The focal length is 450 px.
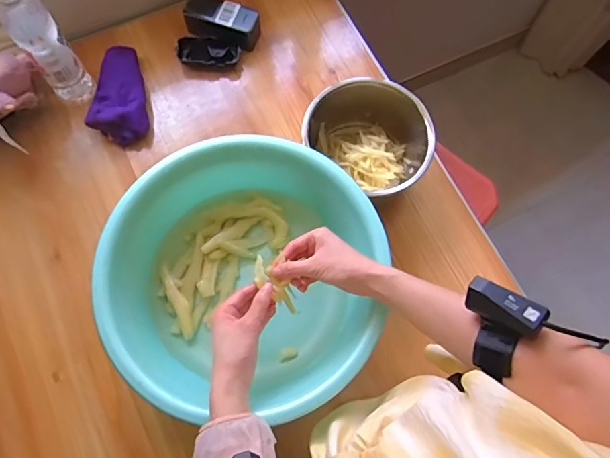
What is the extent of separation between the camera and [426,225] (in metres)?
0.750

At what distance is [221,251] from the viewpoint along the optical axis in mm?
695

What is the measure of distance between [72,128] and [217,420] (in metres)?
0.571

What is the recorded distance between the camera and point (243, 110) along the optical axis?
0.806m

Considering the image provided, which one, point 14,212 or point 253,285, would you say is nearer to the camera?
point 253,285

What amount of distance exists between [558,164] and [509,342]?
1.728m

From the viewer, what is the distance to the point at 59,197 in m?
0.743

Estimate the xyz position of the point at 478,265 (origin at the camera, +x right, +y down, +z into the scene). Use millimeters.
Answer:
(281, 59, 728)

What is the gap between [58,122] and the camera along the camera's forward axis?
0.778 metres

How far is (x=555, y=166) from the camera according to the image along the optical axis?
1.893 meters

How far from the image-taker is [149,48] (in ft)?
2.752

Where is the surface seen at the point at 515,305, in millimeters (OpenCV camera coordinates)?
(195, 71, 418)

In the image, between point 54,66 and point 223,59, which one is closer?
point 54,66

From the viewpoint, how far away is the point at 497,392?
0.375 metres

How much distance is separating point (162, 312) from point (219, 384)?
20.5 cm

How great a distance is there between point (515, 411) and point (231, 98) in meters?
0.667

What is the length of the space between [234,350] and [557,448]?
0.342 meters

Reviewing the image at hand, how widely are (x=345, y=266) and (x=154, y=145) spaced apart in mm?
434

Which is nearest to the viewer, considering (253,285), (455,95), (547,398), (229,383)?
(547,398)

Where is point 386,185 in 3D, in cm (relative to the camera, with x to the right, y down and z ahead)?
(13.4, -7.1, 74.3)

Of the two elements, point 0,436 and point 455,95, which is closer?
point 0,436

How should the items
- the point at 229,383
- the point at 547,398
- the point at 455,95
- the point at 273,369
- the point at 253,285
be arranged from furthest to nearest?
1. the point at 455,95
2. the point at 273,369
3. the point at 253,285
4. the point at 229,383
5. the point at 547,398

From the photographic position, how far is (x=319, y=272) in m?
0.556
